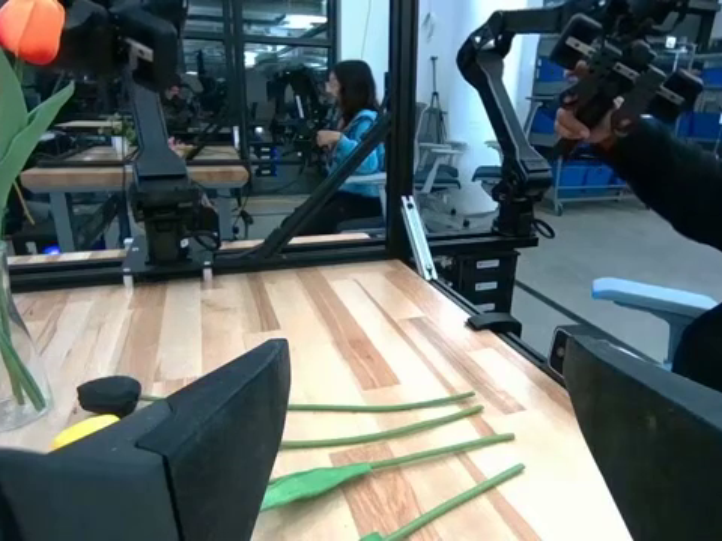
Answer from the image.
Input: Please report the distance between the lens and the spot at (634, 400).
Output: 7.8 centimetres
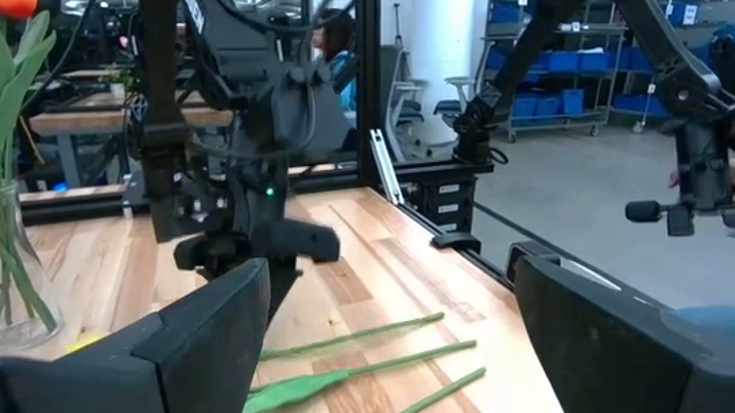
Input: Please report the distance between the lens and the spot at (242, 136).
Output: 36.0 centimetres
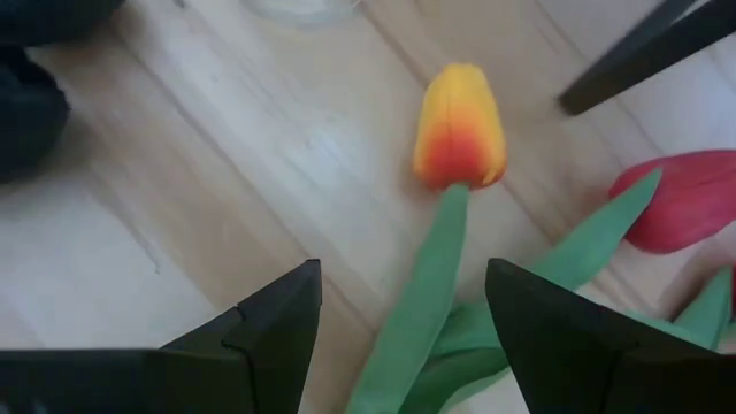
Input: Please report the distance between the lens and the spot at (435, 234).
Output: 12.2 centimetres
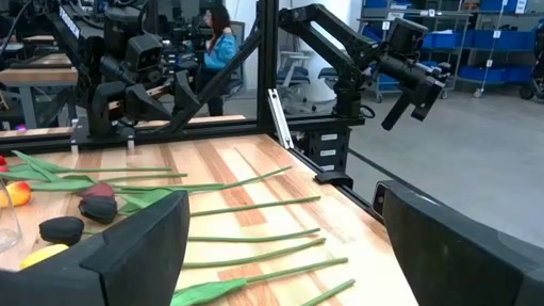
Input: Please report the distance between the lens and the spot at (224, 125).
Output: 87.7 centimetres
